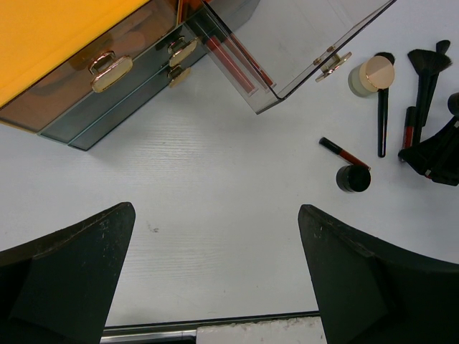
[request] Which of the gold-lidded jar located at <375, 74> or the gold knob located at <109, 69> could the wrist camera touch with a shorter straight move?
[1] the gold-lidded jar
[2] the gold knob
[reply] 2
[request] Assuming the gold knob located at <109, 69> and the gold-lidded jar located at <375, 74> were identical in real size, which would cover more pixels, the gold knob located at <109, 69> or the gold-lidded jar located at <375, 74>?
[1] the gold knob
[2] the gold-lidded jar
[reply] 1
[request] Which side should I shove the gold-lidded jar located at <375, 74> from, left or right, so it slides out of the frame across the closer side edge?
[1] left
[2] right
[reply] 1
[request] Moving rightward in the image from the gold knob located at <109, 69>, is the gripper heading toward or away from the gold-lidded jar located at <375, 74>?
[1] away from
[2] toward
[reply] 2
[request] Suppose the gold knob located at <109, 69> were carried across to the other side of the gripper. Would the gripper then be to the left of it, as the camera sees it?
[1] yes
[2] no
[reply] 1
